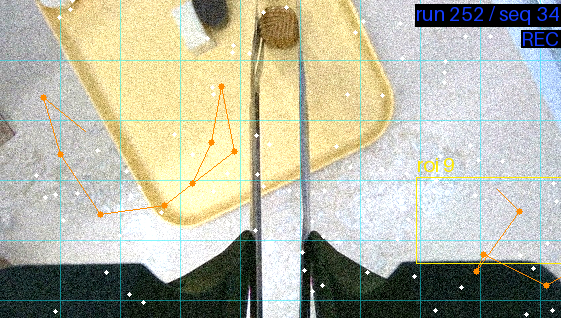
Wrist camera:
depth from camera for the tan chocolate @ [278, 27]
0.211 m.
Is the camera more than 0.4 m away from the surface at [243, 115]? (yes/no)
No.
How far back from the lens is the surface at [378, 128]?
0.225 m.
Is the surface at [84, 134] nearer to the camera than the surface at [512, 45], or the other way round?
The surface at [512, 45].
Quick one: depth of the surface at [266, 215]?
0.254 m.
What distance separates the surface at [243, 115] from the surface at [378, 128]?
0.109 m.
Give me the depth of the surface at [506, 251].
0.236 m.
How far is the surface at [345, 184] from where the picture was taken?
0.242 m.
